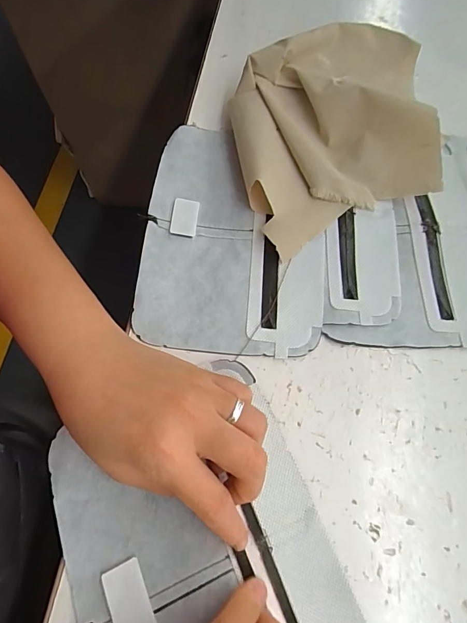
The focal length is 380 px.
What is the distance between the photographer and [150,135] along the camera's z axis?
94.7cm

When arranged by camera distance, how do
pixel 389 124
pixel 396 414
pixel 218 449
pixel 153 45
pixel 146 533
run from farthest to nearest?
pixel 153 45
pixel 389 124
pixel 396 414
pixel 146 533
pixel 218 449

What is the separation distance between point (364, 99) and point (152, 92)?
68.4 cm

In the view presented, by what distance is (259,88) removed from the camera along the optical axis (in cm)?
30.9

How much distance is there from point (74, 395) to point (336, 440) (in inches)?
6.04

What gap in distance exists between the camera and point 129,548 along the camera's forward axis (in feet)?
0.676

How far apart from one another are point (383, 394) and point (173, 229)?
184 mm

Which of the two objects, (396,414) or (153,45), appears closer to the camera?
(396,414)

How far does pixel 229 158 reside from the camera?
31.4 cm

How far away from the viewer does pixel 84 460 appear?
0.222 metres

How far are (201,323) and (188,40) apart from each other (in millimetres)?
662

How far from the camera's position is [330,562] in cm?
20.7

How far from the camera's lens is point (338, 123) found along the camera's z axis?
1.015ft

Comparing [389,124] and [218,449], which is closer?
[218,449]

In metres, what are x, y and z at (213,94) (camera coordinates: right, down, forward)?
(-0.021, -0.228, 0.395)

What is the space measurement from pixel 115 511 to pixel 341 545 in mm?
126

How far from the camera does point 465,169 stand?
0.321 metres

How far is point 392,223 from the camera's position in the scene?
0.955 feet

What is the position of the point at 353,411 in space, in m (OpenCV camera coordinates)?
(0.076, 0.063, 0.243)

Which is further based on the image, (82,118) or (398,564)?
(82,118)

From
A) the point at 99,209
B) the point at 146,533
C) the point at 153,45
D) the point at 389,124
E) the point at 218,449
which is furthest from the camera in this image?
the point at 99,209

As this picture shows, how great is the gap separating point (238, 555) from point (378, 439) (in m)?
0.105

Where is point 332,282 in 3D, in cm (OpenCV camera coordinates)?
(7.0, -2.0, 27.2)
